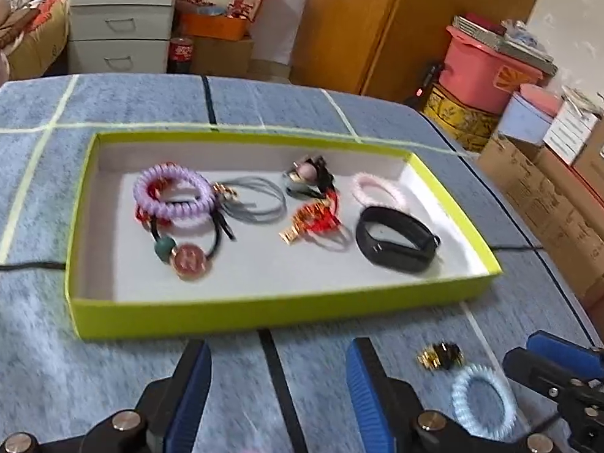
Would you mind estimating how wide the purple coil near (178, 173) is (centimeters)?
5.2 cm
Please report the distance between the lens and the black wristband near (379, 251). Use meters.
0.245 m
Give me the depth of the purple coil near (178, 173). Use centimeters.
24.9 cm
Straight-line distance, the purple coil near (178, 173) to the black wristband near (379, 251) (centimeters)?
14.6 cm
